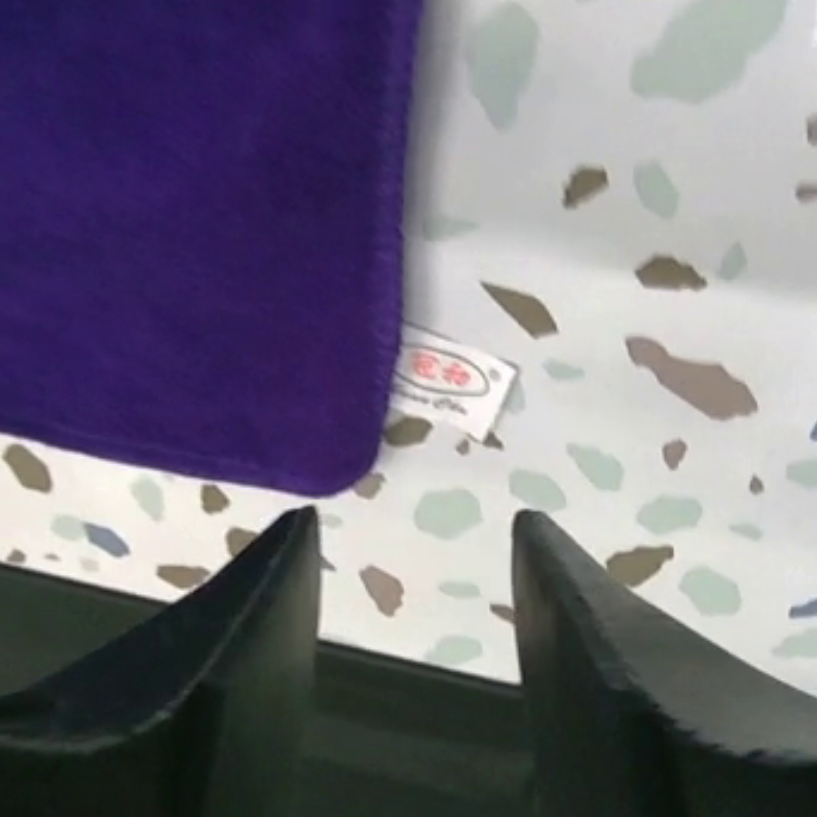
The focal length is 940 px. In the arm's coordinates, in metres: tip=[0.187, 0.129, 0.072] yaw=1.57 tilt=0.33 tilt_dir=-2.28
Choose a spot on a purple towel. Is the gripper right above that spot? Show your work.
Purple towel: pixel (25, 118)
Going straight down, the gripper lands at: (498, 312)
Error right in the image: about -0.102 m
Error up in the image: about 0.035 m
Image right, in the arm's axes = (cos(yaw), sin(yaw)) = (cos(1.57), sin(1.57)) = (0.001, 1.000)
Image up, in the arm's axes = (-sin(yaw), cos(yaw)) = (-1.000, 0.001)
Move = error right * image right + error up * image up = -0.102 * (0.001, 1.000) + 0.035 * (-1.000, 0.001) = (-0.035, -0.102) m
New position = tip + move = (0.187, 0.129) + (-0.035, -0.102) = (0.152, 0.027) m
Distance to move = sqrt((-0.035)^2 + (-0.102)^2) = 0.108 m
Lined up (within 0.02 m)? 0.108 >= 0.02, so no
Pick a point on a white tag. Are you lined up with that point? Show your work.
White tag: pixel (447, 381)
Going straight down, the gripper lands at: (498, 312)
Error right in the image: about -0.011 m
Error up in the image: about -0.021 m
Image right, in the arm's axes = (cos(yaw), sin(yaw)) = (cos(1.57), sin(1.57)) = (0.001, 1.000)
Image up, in the arm's axes = (-sin(yaw), cos(yaw)) = (-1.000, 0.001)
Move = error right * image right + error up * image up = -0.011 * (0.001, 1.000) + (-0.021) * (-1.000, 0.001) = (0.021, -0.011) m
New position = tip + move = (0.187, 0.129) + (0.021, -0.011) = (0.208, 0.118) m
Distance to move = sqrt(0.021^2 + (-0.011)^2) = 0.024 m
Lined up (within 0.02 m)? 0.024 >= 0.02, so no
